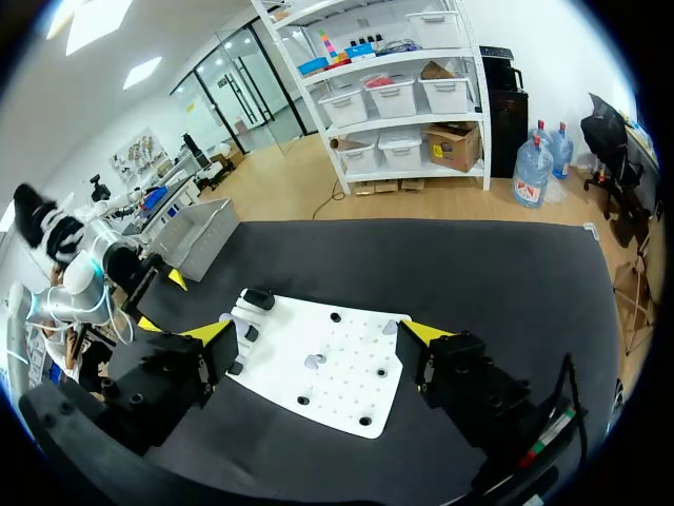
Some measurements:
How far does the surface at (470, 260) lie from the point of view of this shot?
The camera is 0.270 m from the surface at (470, 260).
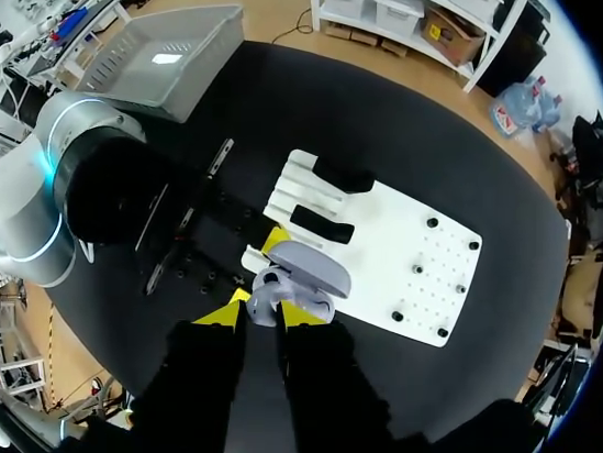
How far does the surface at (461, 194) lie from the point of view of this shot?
The camera is 0.271 m from the surface at (461, 194).
